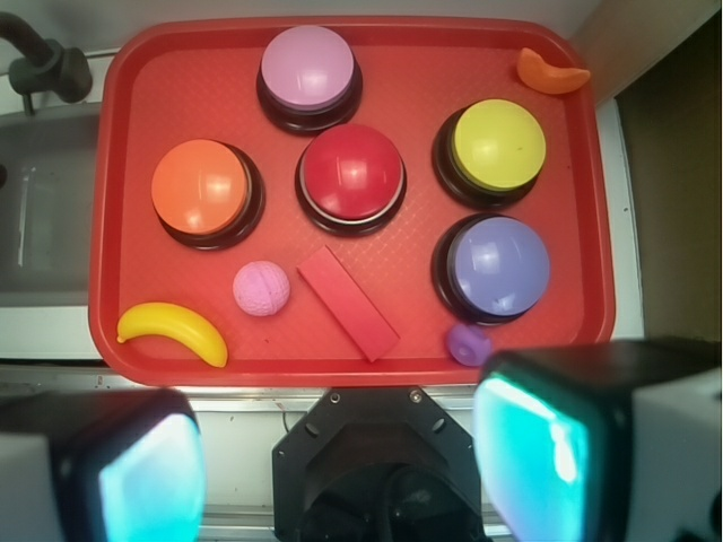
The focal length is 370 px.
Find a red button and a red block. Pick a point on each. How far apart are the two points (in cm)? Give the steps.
Red button: pixel (351, 176), depth ≈ 26.5 cm
Red block: pixel (347, 303), depth ≈ 28.1 cm
Offset across the image ≈ 9.1 cm
Depth offset = 28.1 - 26.5 = 1.6 cm
Straight-line distance = √(offset across the image² + depth offset²) = √(9.1² + 1.6²) = 9.2 cm
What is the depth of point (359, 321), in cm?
28.1
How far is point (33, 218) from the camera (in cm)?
30.3
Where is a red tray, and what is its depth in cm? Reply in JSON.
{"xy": [125, 136], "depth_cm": 30.5}
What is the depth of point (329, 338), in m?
0.293
